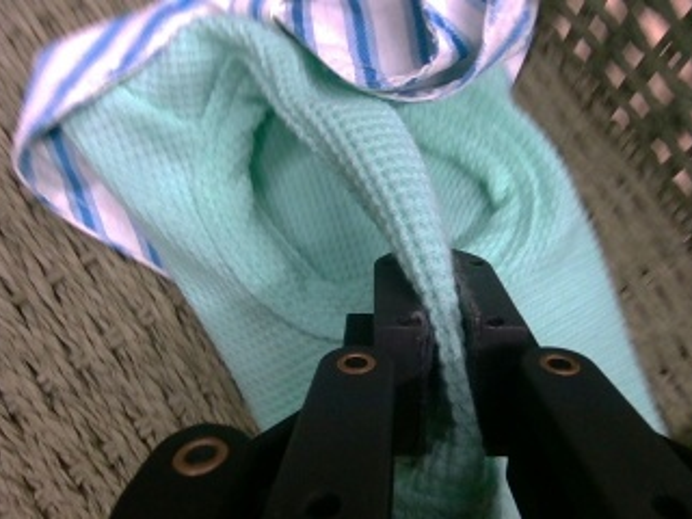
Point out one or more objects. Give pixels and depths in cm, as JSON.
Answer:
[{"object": "mint cloth", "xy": [321, 217], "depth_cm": 12.5}]

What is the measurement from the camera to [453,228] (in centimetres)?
12.9

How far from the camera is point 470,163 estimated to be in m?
0.129

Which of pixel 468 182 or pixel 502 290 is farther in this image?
pixel 468 182

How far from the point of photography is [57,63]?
12.4 cm

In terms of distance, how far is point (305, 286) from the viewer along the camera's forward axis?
4.77 inches

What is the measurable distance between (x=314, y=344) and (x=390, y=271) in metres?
0.031

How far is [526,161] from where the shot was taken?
12.7 centimetres

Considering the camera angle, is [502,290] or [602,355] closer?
[502,290]

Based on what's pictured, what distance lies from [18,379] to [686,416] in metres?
0.197

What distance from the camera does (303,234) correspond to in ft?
0.414

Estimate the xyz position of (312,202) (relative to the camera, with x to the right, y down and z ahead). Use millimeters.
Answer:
(-9, -15, 125)

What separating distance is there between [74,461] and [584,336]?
146mm

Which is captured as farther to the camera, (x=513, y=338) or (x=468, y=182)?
(x=468, y=182)

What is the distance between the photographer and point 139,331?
0.141 metres

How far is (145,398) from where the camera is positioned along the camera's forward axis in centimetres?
13.9

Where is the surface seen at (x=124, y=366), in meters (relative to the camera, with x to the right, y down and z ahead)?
(-0.063, 0.031, 0.140)

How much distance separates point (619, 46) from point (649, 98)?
0.017 metres
